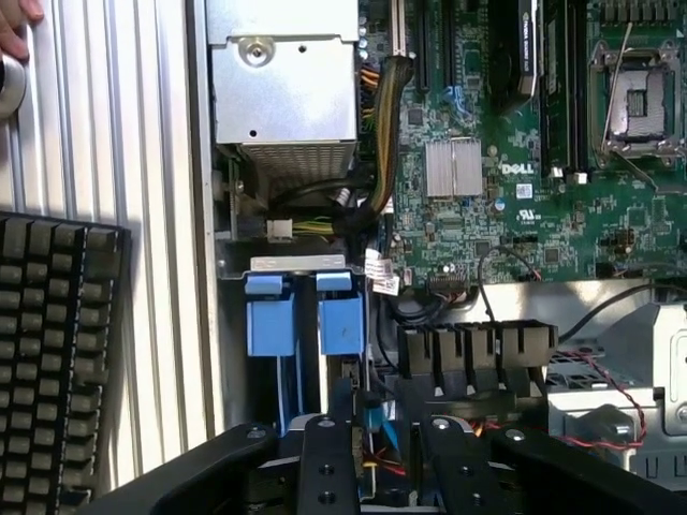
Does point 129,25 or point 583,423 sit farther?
point 129,25

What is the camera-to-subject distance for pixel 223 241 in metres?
0.199

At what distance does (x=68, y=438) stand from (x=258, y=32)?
1.066ft

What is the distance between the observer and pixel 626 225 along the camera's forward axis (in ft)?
1.142

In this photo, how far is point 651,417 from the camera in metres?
0.270

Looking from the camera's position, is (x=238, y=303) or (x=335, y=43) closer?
(x=335, y=43)

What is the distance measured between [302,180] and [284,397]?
0.452ft

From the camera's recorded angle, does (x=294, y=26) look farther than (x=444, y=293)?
No

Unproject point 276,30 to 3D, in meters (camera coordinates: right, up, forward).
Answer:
(-0.029, 0.102, 0.185)

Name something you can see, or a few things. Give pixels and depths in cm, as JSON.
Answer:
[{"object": "silver box", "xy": [286, 91], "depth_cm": 18.7}, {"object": "Dell motherboard", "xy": [514, 161], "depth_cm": 34.2}, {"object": "keyboard", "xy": [54, 354], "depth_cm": 31.6}]

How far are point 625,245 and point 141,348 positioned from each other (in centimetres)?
41.0

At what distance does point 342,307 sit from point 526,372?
0.477ft

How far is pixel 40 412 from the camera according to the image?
1.037 ft

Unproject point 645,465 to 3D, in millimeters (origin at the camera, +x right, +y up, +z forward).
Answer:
(197, -132, 271)

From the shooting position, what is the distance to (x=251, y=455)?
0.093 meters

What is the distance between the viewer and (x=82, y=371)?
32.0 cm

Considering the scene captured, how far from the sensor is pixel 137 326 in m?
0.356

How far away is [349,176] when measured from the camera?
11.82 inches
